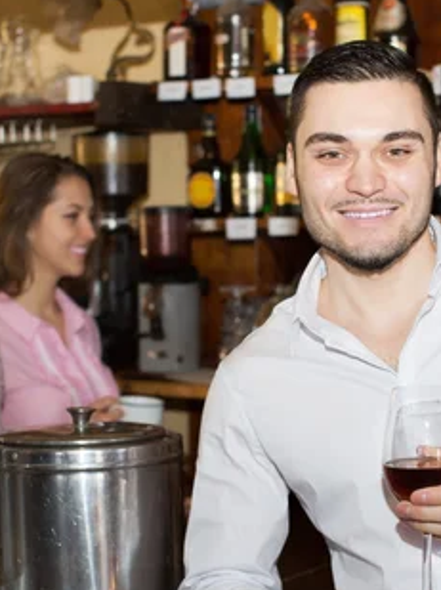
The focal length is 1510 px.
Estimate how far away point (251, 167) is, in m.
4.625
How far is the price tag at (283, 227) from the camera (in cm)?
452.0
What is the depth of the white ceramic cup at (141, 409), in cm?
304.9
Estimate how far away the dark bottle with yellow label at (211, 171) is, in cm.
473.4
